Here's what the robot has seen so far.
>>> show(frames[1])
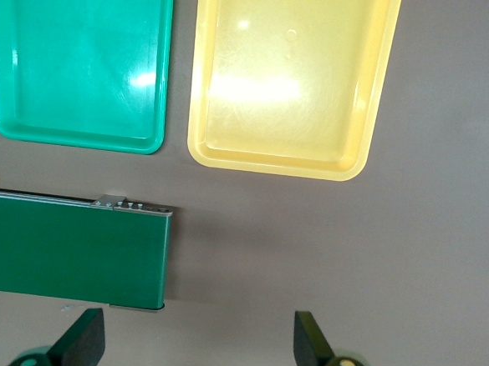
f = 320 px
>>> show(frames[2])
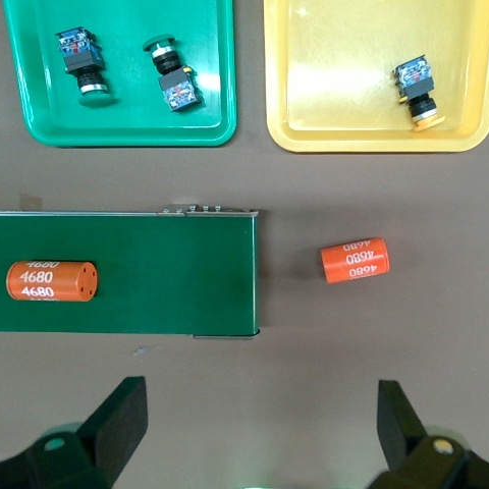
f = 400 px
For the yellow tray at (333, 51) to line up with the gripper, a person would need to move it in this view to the left.
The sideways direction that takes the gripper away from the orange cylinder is right.
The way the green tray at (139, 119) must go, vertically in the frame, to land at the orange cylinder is down.
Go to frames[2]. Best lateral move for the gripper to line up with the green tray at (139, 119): left.
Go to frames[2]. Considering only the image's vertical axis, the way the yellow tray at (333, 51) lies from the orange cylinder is up.
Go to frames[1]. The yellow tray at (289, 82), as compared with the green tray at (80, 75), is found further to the right in the image.
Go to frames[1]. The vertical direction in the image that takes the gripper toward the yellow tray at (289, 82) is up.
